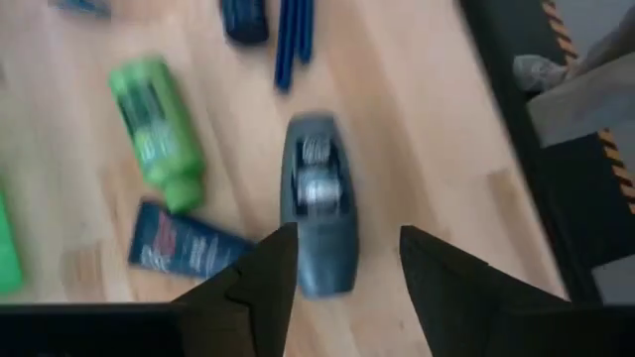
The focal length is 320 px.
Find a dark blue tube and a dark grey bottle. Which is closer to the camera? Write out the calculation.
Dark blue tube: at (184, 243), depth ≈ 20.3 cm
Dark grey bottle: at (317, 214), depth ≈ 17.8 cm
Compare the depths: 17.8 < 20.3
Closer: dark grey bottle
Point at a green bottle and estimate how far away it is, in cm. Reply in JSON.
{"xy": [154, 129], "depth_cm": 19.7}
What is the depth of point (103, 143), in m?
0.22
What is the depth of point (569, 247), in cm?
21.5
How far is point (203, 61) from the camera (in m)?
0.23
